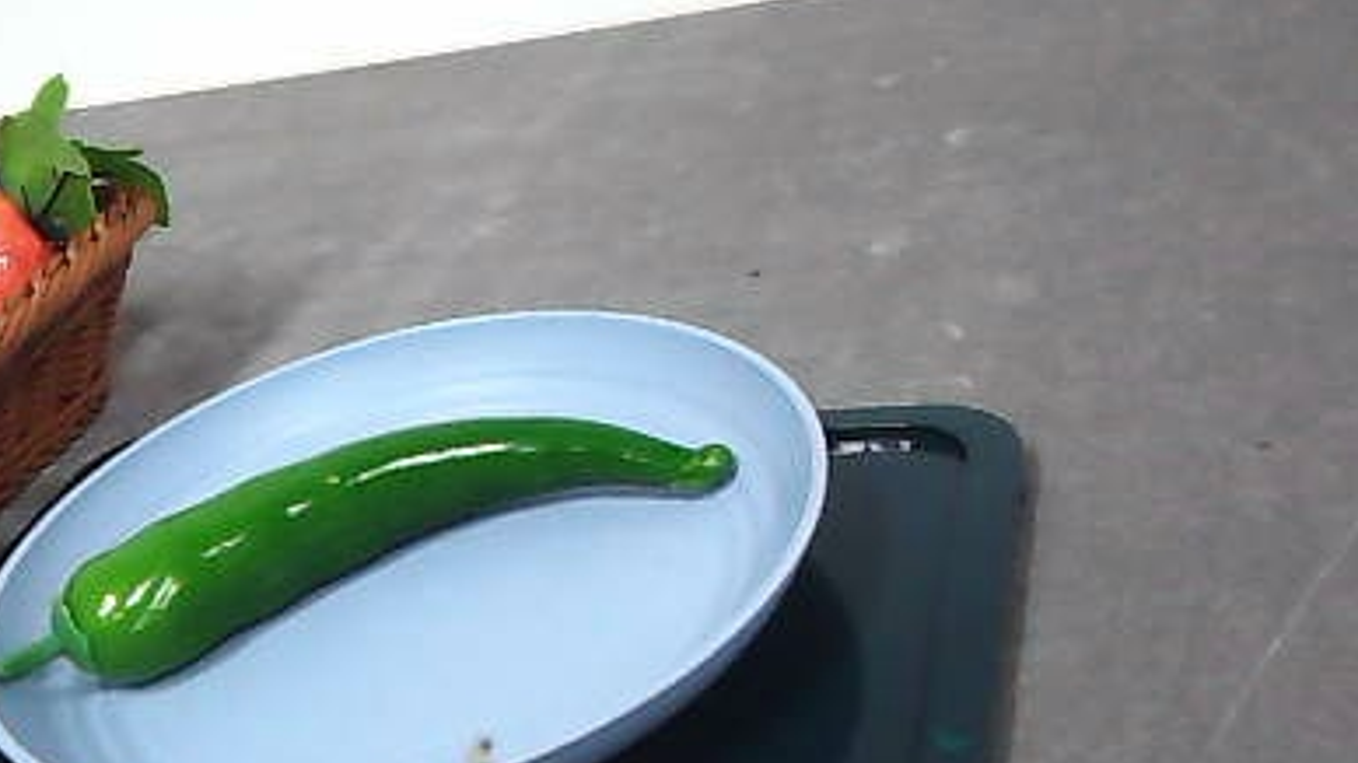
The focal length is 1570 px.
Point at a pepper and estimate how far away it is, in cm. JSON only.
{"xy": [232, 558], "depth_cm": 36.6}
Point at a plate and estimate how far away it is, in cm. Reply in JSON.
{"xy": [544, 628], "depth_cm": 35.1}
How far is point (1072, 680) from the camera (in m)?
0.31
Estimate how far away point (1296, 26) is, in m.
0.55
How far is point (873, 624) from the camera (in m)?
0.33
